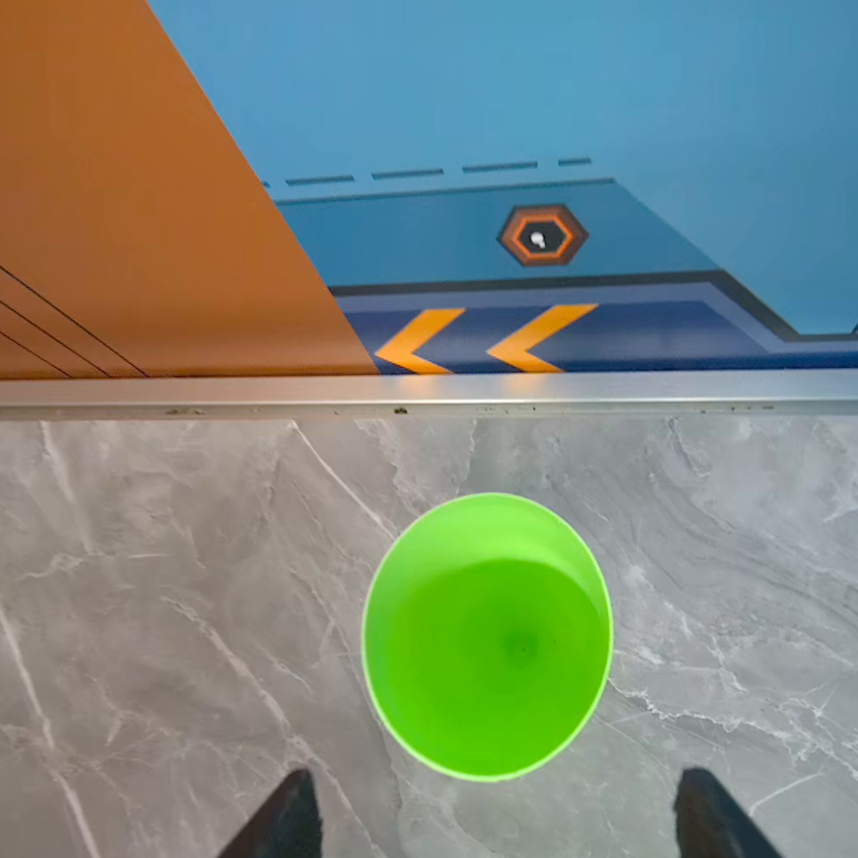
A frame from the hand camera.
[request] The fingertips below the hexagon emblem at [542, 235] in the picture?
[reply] Yes.
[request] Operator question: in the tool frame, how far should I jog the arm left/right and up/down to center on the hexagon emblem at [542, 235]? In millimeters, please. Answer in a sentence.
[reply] In the end effector's frame, pointing the fingers straight at the hexagon emblem at [542, 235] calls for a shift of 28 millimeters to the right and 53 millimeters up.
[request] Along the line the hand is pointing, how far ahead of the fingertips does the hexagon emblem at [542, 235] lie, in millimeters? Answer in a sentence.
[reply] In the gripper's forward direction, the gap from the tips to the hexagon emblem at [542, 235] measures 261 millimeters.
